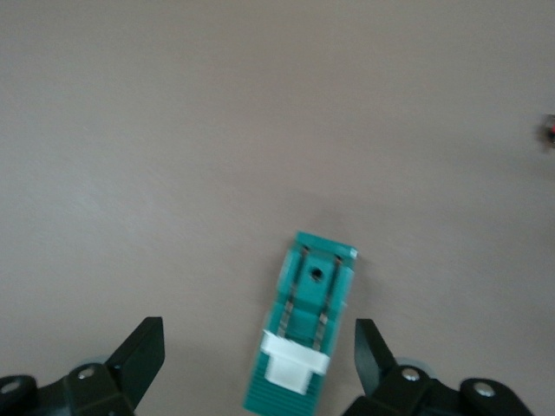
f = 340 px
Of the two, the point at [448, 315] and the point at [270, 373], which is closest to the camera? Reply in plain English. Answer: It's the point at [270, 373].
Given the point at [476, 58] and the point at [189, 378], return the one closer to the camera. Reply in plain English. Answer: Should be the point at [189, 378].
does the camera sit more than 550 mm from the point at [30, 323]
Answer yes or no. Answer: no
please estimate depth for the point at [180, 145]
Answer in millimeters. Reply in plain English. Answer: 293 mm.
